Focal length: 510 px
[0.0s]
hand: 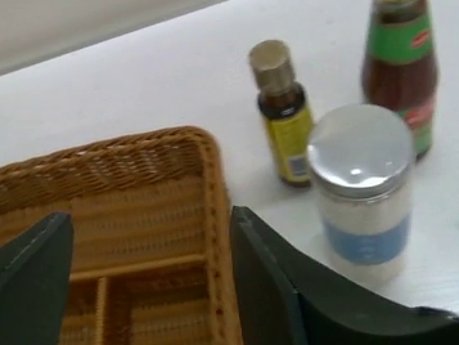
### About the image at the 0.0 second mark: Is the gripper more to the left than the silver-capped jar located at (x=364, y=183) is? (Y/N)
Y

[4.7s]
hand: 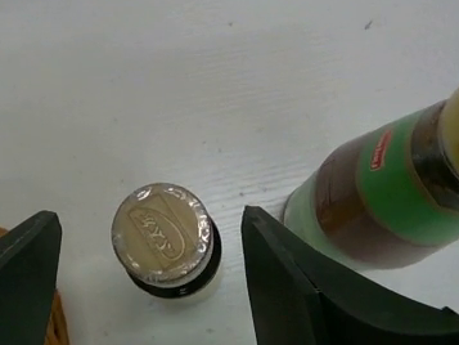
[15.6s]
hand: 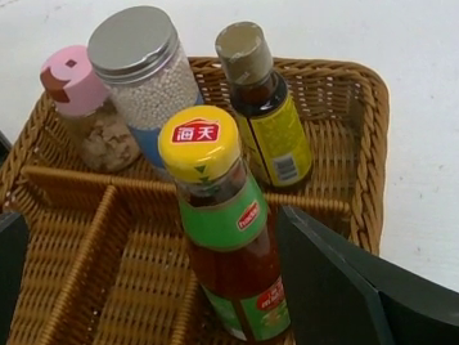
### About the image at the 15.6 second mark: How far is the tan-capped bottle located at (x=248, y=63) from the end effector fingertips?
6.2 inches

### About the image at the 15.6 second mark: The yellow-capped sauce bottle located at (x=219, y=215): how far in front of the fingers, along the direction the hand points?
1.6 inches

